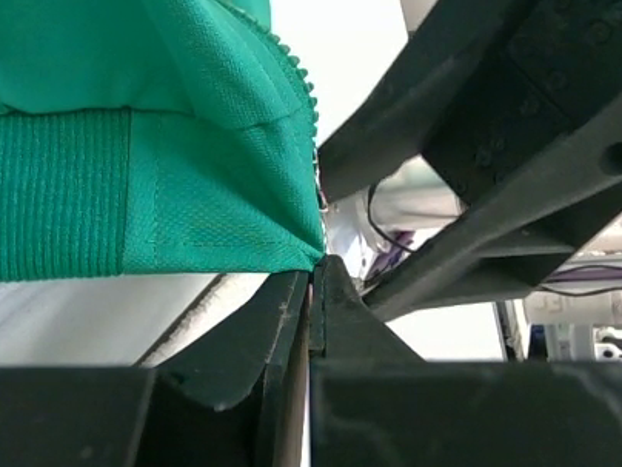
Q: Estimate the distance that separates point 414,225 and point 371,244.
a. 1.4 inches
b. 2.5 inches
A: a. 1.4 inches
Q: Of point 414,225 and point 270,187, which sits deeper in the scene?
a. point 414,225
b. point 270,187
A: a. point 414,225
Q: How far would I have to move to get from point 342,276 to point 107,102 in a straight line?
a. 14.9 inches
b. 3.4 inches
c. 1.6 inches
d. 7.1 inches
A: b. 3.4 inches
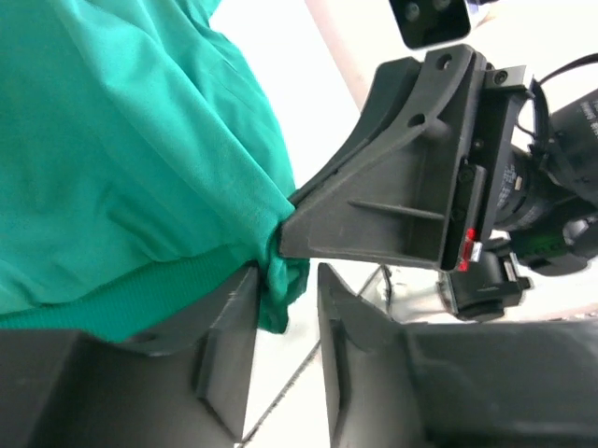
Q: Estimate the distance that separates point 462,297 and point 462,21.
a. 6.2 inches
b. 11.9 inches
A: b. 11.9 inches
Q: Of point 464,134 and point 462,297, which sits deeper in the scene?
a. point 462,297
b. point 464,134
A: a. point 462,297
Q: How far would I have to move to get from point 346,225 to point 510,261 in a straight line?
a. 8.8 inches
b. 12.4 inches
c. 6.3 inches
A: b. 12.4 inches
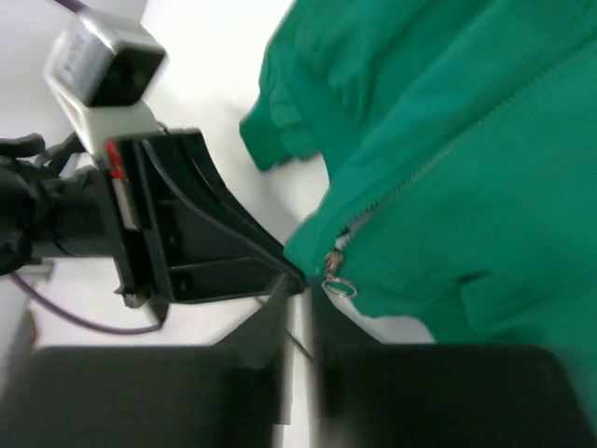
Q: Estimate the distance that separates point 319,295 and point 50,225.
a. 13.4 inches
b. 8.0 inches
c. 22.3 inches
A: b. 8.0 inches
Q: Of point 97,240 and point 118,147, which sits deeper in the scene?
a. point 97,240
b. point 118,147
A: a. point 97,240
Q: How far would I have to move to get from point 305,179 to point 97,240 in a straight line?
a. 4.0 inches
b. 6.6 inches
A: b. 6.6 inches
